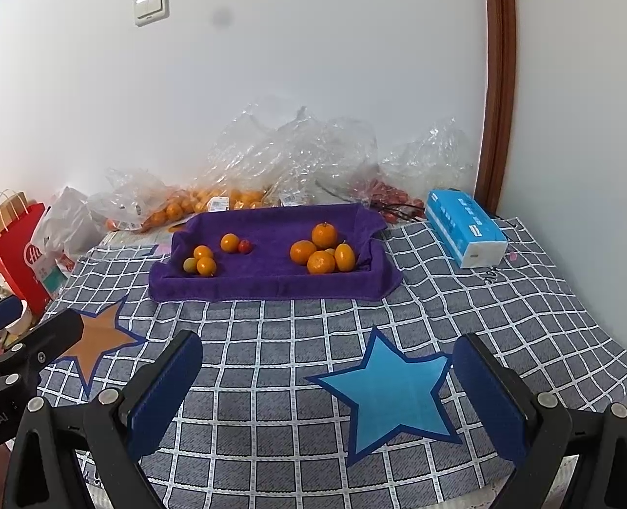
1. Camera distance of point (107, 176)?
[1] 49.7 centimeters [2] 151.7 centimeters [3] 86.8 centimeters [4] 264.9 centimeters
1
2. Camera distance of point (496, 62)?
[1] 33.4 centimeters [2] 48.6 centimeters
2
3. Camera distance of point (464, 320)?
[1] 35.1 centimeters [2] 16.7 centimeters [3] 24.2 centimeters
1
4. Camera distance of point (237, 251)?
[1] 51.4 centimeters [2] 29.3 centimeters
1
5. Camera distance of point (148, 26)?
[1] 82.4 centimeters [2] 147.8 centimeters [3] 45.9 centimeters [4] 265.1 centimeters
3
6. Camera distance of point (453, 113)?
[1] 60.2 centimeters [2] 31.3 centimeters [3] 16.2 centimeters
1
